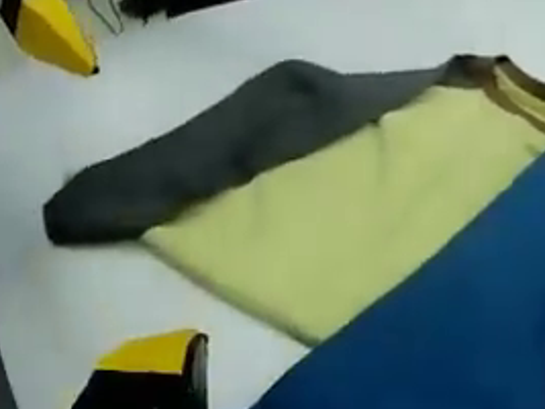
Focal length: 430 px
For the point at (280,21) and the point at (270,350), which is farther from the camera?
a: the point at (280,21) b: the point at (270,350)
a
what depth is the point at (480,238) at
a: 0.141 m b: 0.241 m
b
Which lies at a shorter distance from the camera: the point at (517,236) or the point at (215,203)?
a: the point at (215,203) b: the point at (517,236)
b
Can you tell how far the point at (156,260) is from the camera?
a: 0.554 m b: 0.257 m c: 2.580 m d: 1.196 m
b
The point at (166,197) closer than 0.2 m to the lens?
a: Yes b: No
b
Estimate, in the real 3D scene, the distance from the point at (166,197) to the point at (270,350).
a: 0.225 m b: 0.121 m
b
